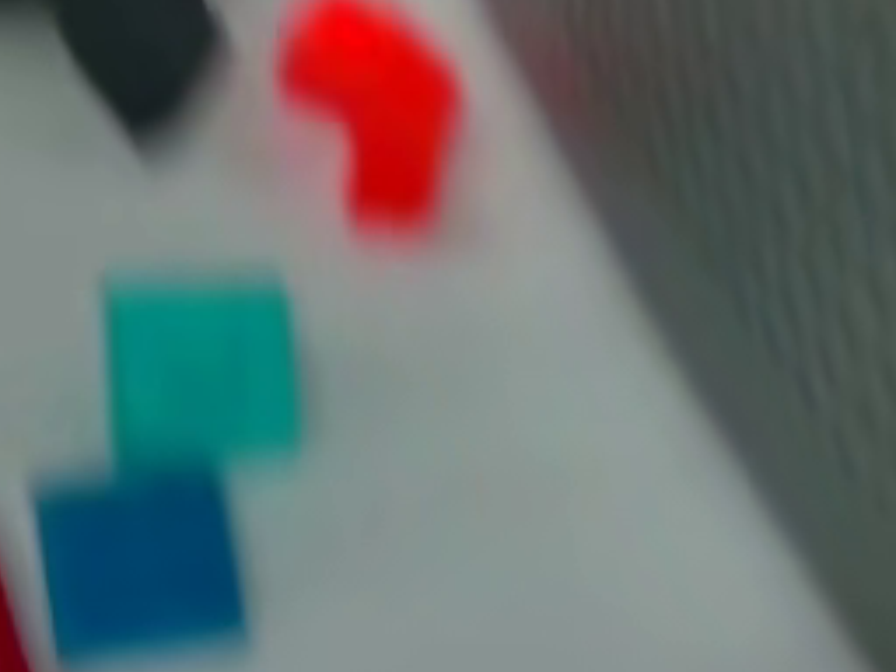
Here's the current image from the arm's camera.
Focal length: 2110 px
**Question:** Which direction, right or left, would you tug the blue block at (138, 551) to get it nearer the middle of the image?
A. right B. left
**Answer:** A

**Question:** Turned upside down by a half turn, would the image show the blue block at (138, 551) in its left half?
A. yes B. no
**Answer:** B

